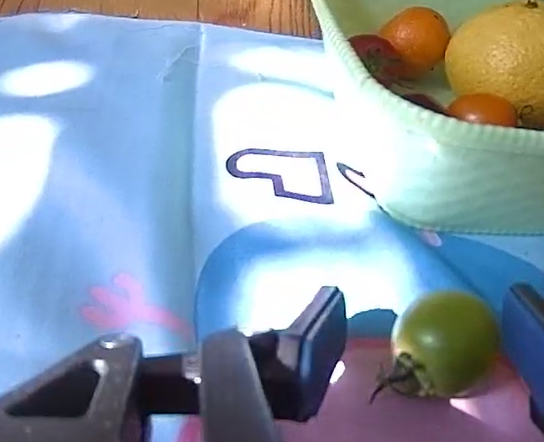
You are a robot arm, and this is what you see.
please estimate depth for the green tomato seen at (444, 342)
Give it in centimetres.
15.3
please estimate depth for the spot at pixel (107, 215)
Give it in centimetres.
20.1
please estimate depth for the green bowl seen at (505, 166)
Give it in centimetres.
18.7
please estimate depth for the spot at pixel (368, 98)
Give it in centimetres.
18.4
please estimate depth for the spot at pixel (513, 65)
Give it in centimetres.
25.0
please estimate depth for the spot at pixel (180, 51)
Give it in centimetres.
29.1
